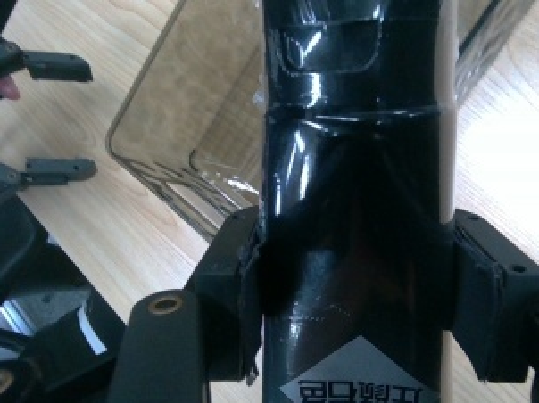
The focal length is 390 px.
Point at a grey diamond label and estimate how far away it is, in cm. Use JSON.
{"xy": [357, 391], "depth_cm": 8.1}
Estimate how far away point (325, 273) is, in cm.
7.8
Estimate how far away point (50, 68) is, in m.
0.272
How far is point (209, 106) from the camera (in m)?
0.284
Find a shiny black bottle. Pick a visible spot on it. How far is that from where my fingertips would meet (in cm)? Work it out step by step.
Where the fingertips would meet: pixel (349, 236), depth ≈ 11.2 cm
Shiny black bottle: pixel (354, 268), depth ≈ 7.7 cm
Ahead = object depth - fingertip depth = 7.7 - 11.2 = -3.5 cm
Right of the fingertips ≈ -0.2 cm
Down from the fingertips ≈ 0.4 cm
Total distance = √(ahead² + right² + down²) = √((-3.5)² + (-0.2)² + 0.4²) = 3.5 cm
